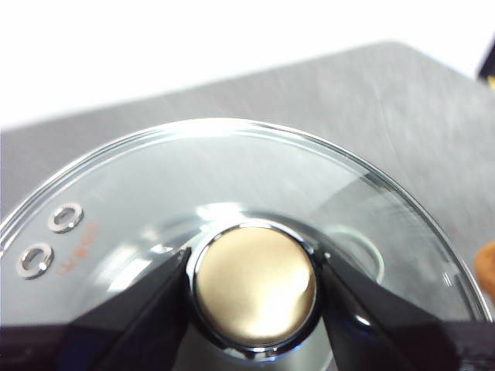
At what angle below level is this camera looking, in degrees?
Approx. 46°.
